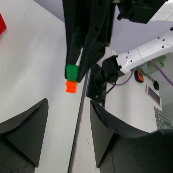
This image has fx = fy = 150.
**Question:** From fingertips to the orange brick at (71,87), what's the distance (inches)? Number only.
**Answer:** 2.9

